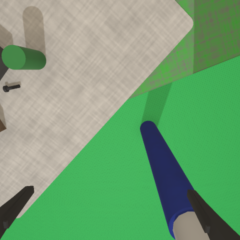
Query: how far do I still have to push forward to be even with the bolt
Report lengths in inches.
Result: ~9.5 inches
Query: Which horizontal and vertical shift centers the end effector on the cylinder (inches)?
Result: Left 5.1 inches / up 3.4 inches
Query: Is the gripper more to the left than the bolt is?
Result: Nope
